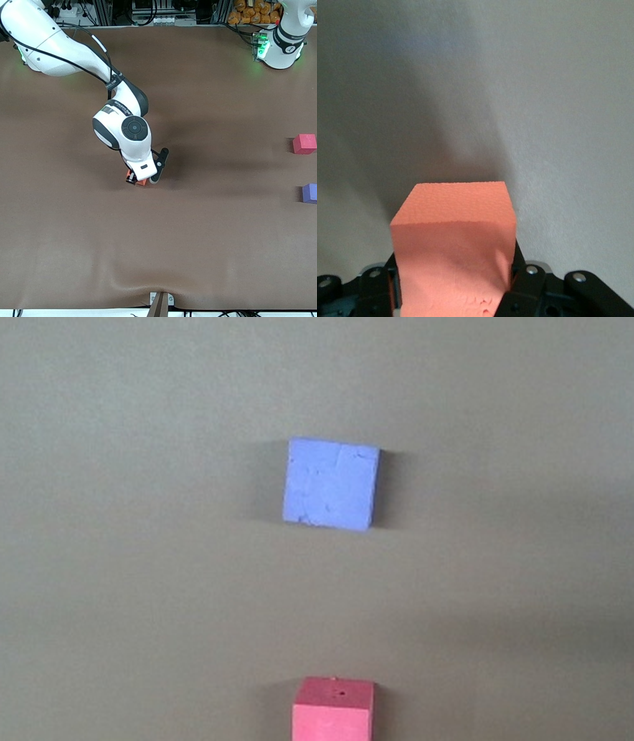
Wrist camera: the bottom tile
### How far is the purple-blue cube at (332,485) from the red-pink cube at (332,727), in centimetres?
18.4

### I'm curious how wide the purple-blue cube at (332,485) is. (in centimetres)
6.5

